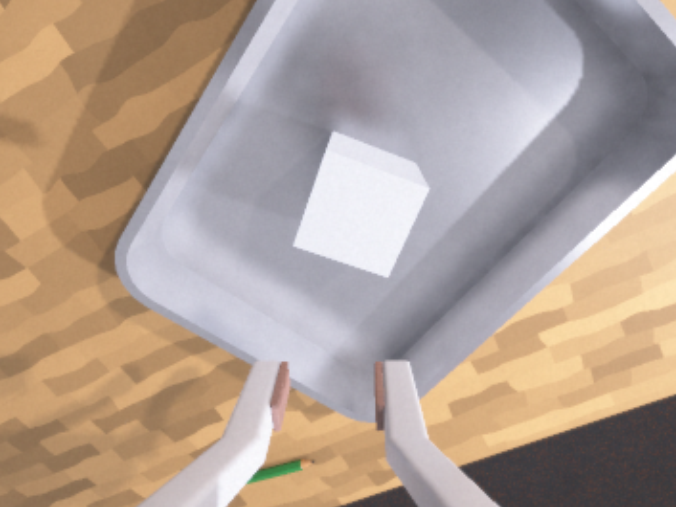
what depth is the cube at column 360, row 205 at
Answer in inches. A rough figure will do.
8 in

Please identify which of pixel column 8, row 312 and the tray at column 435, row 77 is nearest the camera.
the tray at column 435, row 77

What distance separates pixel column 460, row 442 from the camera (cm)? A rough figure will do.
36 cm

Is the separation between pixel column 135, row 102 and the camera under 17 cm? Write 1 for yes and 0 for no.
0

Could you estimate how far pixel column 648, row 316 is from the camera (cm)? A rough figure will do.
30 cm

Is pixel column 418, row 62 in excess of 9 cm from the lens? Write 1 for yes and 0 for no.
1

